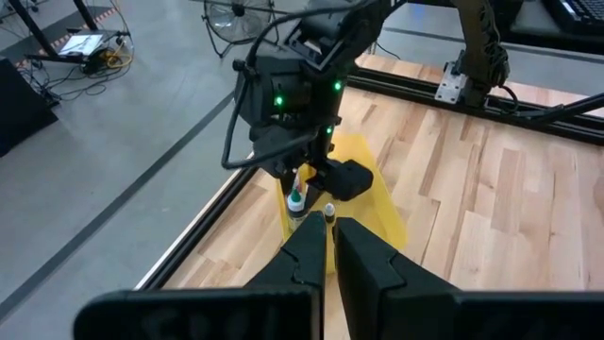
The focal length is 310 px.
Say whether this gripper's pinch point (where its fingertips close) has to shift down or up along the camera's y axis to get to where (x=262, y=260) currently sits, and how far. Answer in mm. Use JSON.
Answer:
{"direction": "down", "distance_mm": 128}

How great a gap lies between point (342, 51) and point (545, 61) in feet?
8.879

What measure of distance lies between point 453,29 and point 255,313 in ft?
10.810

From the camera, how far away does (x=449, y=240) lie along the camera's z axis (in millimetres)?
517

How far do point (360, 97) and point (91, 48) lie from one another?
9.581 feet

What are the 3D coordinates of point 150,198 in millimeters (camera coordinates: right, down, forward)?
(-878, 147, 1733)

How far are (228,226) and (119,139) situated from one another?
1.949 m

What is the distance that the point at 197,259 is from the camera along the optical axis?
1.727 ft

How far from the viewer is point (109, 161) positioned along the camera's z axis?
196.8 centimetres

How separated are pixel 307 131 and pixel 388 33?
9.200 ft

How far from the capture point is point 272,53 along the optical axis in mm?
313

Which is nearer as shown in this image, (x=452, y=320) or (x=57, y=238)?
(x=452, y=320)

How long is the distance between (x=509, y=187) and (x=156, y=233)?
5.093 ft

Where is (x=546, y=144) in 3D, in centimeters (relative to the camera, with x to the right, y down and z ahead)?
(51.5, -6.2, 64.3)

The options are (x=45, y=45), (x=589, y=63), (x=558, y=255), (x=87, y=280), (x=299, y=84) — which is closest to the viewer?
(x=299, y=84)

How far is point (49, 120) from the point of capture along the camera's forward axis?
227.0 cm

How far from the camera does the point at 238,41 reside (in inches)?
109.83

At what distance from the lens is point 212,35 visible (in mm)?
2906

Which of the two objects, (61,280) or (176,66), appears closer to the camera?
(61,280)

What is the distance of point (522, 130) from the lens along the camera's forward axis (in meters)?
0.673

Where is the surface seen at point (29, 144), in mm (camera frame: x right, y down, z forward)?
(-1944, -198, 2138)

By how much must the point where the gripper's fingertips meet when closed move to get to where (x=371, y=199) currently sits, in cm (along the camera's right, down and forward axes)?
(11.6, 3.2, 47.1)

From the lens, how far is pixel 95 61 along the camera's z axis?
2737 millimetres

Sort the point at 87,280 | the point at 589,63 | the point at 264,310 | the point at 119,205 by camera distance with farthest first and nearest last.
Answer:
the point at 589,63
the point at 119,205
the point at 87,280
the point at 264,310

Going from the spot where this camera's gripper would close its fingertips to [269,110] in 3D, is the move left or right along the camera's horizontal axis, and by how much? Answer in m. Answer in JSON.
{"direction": "left", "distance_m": 0.047}

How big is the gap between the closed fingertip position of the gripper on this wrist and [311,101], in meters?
0.267
